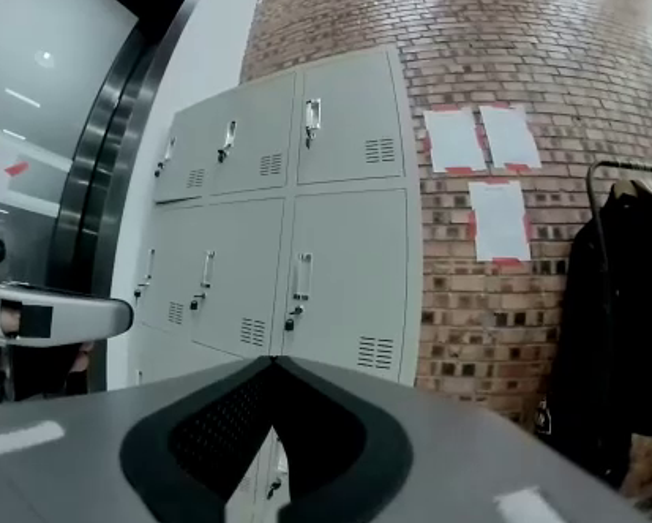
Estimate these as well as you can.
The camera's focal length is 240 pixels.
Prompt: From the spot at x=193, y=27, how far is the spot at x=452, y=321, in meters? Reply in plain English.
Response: Between the spot at x=193, y=27 and the spot at x=452, y=321, the distance is 1.88 m.

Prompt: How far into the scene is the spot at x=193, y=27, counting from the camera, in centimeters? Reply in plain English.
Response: The range from the camera to the spot at x=193, y=27 is 82 cm.

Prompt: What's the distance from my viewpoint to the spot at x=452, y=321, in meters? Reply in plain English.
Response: In camera coordinates, the spot at x=452, y=321 has a depth of 0.83 m.

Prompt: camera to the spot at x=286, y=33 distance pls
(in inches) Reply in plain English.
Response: The estimated depth of the spot at x=286, y=33 from the camera is 48 in.

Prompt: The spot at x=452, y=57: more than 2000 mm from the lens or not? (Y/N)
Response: N

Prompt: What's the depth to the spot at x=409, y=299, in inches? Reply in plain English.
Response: The spot at x=409, y=299 lies at roughly 19 in from the camera.

